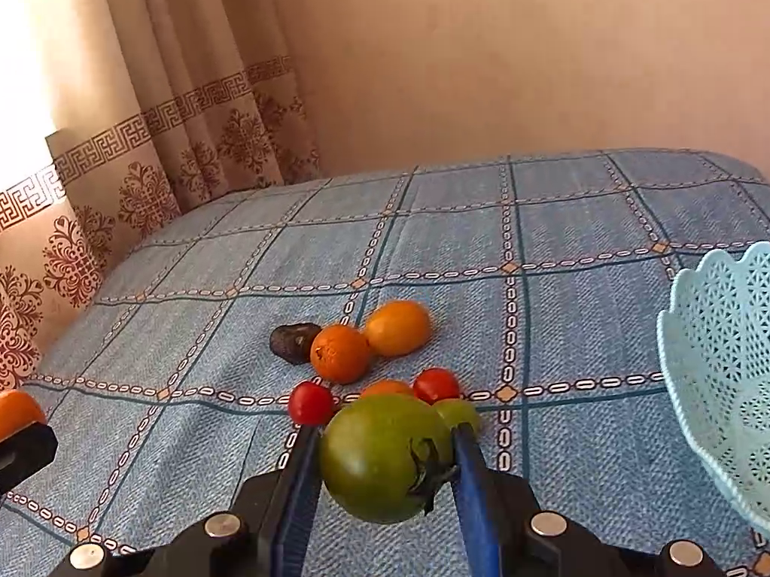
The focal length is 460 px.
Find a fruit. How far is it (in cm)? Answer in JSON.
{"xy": [388, 448], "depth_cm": 10.3}
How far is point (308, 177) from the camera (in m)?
1.243
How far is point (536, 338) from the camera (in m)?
0.291
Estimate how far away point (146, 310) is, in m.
0.430
